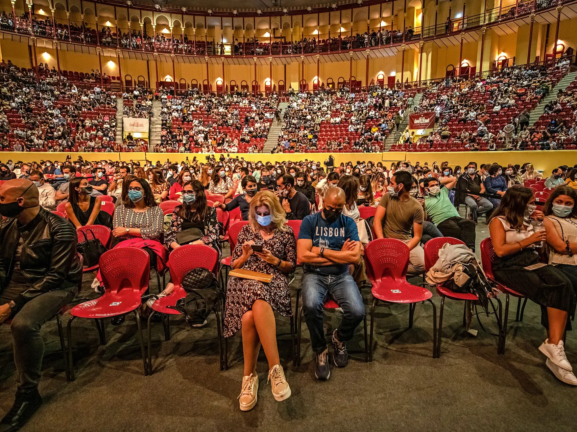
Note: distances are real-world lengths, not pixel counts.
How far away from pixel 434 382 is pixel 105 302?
9.82 feet

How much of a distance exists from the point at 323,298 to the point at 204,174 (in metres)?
5.91

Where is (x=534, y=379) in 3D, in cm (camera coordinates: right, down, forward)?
(204, 136, 286)

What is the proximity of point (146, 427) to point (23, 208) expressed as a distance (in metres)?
1.93

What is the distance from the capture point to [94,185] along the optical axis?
8150 millimetres

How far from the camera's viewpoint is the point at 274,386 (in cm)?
267

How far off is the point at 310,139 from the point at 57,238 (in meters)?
22.1

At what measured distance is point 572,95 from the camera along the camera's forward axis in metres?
15.9

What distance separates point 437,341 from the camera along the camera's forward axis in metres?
3.22

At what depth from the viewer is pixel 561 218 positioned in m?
3.33

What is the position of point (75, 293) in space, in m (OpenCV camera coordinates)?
(-1.88, 0.69, 3.12)

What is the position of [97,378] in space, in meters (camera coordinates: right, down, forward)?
(-1.62, 1.38, 3.00)

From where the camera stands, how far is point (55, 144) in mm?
20727

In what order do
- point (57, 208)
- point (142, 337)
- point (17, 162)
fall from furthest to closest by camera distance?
point (17, 162)
point (57, 208)
point (142, 337)

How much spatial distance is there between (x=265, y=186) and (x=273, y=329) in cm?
508

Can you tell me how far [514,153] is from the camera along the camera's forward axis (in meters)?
14.8

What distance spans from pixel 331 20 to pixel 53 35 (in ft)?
72.5

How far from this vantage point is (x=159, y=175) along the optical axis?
24.6 feet

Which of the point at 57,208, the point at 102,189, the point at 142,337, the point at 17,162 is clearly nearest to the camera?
the point at 142,337

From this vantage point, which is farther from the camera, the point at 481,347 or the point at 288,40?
the point at 288,40

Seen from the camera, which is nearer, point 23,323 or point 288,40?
point 23,323

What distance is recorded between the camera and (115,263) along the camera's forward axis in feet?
11.4

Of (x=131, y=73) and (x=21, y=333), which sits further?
(x=131, y=73)
